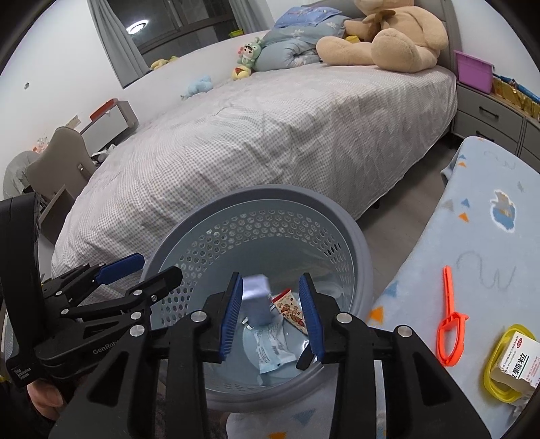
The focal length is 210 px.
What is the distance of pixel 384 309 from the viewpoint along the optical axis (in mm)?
149

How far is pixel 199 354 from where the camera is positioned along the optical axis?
6.2cm

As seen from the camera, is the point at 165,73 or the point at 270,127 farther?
the point at 165,73

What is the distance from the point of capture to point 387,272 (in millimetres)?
587

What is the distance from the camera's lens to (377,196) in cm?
62.7

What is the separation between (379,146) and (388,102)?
13.7 cm

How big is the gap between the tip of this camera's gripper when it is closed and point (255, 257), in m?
0.226

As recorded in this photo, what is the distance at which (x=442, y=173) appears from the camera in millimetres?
398

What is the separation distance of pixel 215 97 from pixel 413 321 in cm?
98.0

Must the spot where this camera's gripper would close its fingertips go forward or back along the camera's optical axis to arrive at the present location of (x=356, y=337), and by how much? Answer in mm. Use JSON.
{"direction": "back", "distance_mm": 64}

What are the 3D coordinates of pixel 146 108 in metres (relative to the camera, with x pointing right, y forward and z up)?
(-0.986, 1.236, 0.932)

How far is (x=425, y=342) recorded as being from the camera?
0.115 metres

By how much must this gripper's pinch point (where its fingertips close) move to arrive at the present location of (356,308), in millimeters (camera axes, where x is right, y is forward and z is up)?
(62, 5, -24)

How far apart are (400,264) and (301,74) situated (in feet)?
2.664

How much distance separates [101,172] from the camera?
601 millimetres

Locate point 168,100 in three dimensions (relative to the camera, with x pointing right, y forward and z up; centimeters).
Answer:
(-81.7, 128.8, 100.8)

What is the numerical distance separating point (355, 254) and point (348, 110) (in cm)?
38.5

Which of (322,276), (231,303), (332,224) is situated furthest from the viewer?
(322,276)

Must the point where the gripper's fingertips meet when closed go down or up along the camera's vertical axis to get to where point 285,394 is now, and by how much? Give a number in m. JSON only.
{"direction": "down", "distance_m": 0.078}

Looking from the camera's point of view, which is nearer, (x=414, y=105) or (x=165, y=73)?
(x=414, y=105)

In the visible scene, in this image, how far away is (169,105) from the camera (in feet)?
4.313

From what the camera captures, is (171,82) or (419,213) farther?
(171,82)

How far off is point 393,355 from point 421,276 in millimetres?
133

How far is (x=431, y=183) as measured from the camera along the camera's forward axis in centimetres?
74.9

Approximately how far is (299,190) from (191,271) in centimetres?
19.9

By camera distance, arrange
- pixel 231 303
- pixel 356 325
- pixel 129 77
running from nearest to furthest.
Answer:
pixel 356 325, pixel 231 303, pixel 129 77

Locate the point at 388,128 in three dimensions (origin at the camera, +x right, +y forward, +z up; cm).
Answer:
(33.9, 47.5, 28.0)
